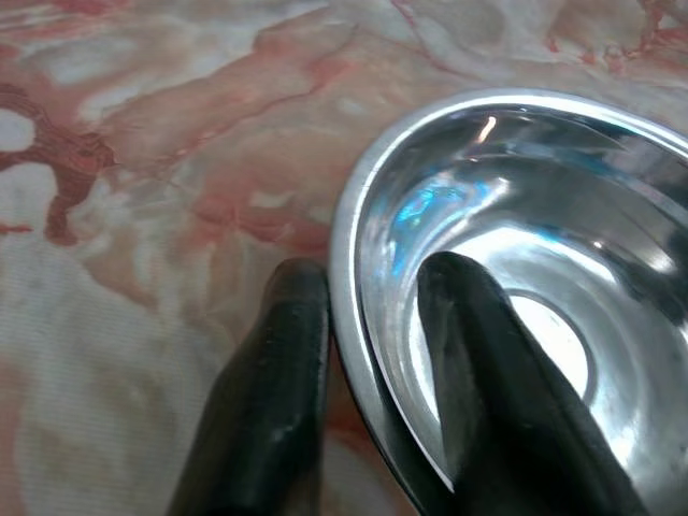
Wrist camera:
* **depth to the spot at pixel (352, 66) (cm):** 22.2
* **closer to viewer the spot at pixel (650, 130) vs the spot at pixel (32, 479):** spot at pixel (32, 479)
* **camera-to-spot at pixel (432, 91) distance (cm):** 22.2
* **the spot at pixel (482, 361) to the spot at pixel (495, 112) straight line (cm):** 10.3
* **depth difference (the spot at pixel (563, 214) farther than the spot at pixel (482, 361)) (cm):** 9.9
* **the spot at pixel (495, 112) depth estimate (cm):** 14.2
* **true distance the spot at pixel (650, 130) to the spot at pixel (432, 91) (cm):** 10.4
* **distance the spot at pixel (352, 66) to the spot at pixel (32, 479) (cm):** 20.8
